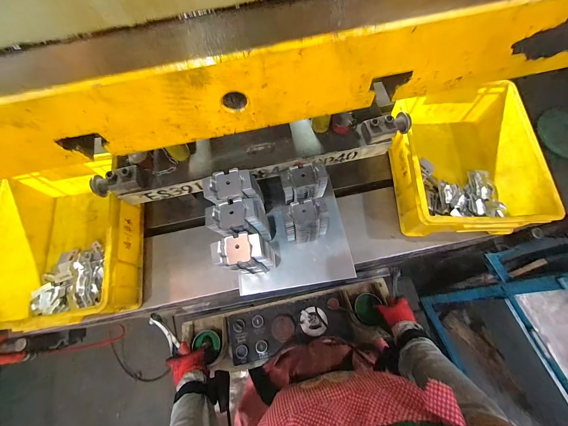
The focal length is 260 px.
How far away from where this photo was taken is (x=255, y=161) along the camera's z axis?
0.566 m

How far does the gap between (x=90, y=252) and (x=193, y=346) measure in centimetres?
33.0

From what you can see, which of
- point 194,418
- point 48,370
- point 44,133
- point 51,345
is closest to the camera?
point 44,133

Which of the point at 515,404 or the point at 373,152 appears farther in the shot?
the point at 515,404

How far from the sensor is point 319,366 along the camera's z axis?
444mm

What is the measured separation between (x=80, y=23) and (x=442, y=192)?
66.5 centimetres

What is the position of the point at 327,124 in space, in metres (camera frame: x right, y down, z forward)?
(0.093, -0.189, 0.559)

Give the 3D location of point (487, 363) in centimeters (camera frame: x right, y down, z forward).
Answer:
(95.2, 70.4, 122.2)

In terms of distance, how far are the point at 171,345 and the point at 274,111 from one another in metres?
0.641

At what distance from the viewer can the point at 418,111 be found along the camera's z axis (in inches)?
27.01

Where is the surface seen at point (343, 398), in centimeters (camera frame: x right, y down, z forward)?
(6.0, 18.6, 26.3)

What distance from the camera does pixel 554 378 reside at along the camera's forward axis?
2.462ft

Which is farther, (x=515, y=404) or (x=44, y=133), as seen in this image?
(x=515, y=404)

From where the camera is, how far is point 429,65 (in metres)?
0.247

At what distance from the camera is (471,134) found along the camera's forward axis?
0.701 m

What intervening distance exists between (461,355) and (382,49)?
1560 millimetres

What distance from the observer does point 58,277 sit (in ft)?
1.988

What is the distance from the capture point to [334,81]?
239 millimetres

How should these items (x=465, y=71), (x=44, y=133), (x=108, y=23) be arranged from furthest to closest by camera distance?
1. (x=465, y=71)
2. (x=44, y=133)
3. (x=108, y=23)

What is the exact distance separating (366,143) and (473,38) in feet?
1.087

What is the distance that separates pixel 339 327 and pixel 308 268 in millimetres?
191

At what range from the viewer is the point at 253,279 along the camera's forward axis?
604 millimetres

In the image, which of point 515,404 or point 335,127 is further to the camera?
point 515,404
